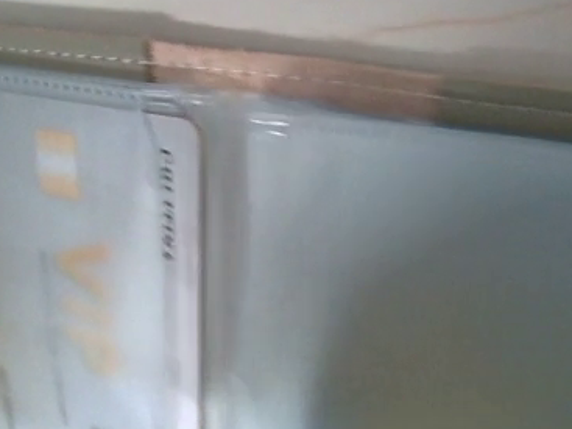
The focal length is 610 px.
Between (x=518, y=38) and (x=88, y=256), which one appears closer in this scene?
(x=518, y=38)

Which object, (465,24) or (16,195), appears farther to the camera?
(16,195)

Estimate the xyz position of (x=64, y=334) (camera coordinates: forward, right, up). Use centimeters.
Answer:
(12.1, -4.5, -2.4)

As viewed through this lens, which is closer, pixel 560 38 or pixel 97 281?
pixel 560 38

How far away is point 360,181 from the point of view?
8.8 centimetres

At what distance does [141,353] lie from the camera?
0.372 feet

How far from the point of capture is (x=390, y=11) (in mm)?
82

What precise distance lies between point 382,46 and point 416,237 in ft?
0.09

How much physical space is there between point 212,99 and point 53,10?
34 millimetres

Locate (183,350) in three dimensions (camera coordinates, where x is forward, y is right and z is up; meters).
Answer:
(0.109, -0.019, -0.025)

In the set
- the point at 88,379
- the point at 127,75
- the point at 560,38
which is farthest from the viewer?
the point at 88,379

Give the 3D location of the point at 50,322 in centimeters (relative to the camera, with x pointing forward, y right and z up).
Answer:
(12.2, -4.8, -2.2)

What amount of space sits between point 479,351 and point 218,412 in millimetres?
49

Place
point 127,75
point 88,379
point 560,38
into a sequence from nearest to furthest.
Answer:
1. point 560,38
2. point 127,75
3. point 88,379

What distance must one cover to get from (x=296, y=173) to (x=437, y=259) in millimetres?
24

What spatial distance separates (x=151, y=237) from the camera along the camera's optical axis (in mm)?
105

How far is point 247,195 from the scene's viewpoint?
0.10 metres

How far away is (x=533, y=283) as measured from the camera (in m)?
0.08

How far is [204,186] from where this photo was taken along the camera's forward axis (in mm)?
98

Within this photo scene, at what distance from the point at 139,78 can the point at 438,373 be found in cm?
6.6

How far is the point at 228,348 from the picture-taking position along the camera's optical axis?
10.5 cm

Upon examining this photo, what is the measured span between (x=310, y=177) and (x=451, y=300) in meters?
0.03

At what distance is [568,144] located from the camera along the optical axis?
0.08 metres
